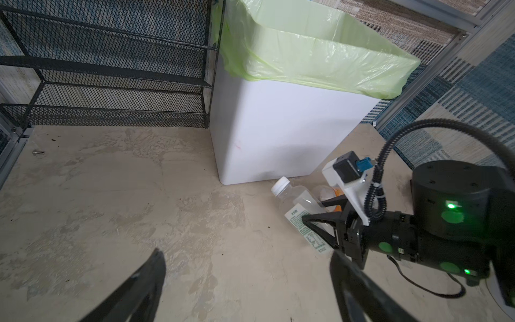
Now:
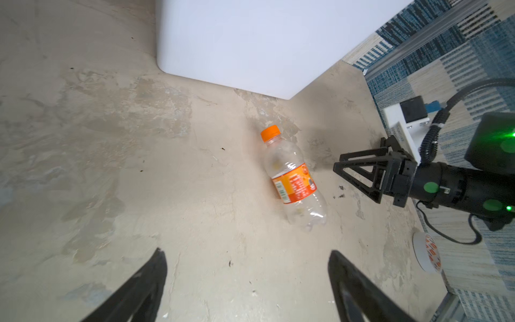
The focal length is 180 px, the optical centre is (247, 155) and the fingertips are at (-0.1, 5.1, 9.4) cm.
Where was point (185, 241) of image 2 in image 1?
[256, 302]
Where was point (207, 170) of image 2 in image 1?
[261, 246]
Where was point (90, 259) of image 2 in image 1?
[205, 318]
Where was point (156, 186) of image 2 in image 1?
[232, 264]
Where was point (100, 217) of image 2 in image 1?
[206, 289]
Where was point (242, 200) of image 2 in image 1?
[290, 265]
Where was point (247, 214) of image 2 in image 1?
[296, 276]
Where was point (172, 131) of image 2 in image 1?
[235, 222]
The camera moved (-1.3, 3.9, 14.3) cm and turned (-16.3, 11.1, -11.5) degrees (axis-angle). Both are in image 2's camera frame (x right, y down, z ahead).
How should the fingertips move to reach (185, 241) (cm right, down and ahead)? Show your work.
Match in image 1: (256, 302)
Lens distortion: small, but non-square pixels can throw off triangulation
Depth by eye ~ 21.3 cm
Right of the camera ~ -7.4 cm
Down from the camera ~ 9.5 cm
Offset = (right, down, depth) - fingertips = (-7.4, 9.5, 21.3) - (-0.1, 5.1, 9.4) = (-7.3, 4.4, 11.9) cm
Would the fingertips close on that exact spot? no
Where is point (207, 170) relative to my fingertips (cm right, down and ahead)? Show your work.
Match in image 1: (261, 246)
Lens distortion: small, but non-square pixels can throw off triangulation
Depth by eye ~ 25.3 cm
Right of the camera = (x - centre x) * depth / focal length = (207 - 247) * 25.3 / 180 = -5.6 cm
Down from the camera = (y - centre y) * depth / focal length = (170 - 155) * 25.3 / 180 = 2.1 cm
Offset = (right, down, depth) - fingertips = (-5.6, 2.1, 25.3) - (-0.1, 5.1, 9.4) = (-5.5, -3.0, 15.9) cm
Would the fingertips close on that exact spot? no
